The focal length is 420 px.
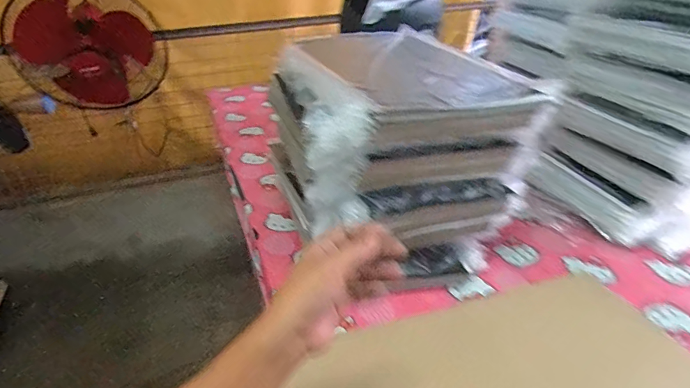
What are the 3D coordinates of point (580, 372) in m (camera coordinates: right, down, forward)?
(0.345, 0.266, 0.651)

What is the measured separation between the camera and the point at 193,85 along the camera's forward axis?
1622mm

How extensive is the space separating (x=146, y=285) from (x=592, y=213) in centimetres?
177.6

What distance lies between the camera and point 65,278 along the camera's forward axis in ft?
5.07

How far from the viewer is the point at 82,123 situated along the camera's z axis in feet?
4.80

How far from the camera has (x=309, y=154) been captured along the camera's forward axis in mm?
590

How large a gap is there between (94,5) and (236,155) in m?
0.61

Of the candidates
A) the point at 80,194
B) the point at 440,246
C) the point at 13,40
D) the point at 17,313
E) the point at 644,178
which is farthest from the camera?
the point at 80,194

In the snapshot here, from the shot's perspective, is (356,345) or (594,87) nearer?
(356,345)

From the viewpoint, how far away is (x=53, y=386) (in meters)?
1.14

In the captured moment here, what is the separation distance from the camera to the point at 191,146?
1787 mm

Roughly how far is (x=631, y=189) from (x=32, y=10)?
1.47 metres

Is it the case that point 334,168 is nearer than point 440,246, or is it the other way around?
point 334,168

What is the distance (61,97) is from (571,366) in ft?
5.20

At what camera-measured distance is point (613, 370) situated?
645 mm

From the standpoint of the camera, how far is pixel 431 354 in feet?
2.22

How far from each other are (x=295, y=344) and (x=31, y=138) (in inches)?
64.67

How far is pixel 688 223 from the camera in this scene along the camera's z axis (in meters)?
0.87

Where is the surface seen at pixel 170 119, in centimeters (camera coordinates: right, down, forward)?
(-71.5, -30.4, 163.6)

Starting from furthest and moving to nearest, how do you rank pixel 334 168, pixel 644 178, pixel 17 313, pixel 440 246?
pixel 17 313 → pixel 644 178 → pixel 440 246 → pixel 334 168

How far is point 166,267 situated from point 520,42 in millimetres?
1697

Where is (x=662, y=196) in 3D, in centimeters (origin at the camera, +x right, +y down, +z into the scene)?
(59.0, 0.6, 85.9)

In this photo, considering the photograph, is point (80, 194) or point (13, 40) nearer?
point (13, 40)
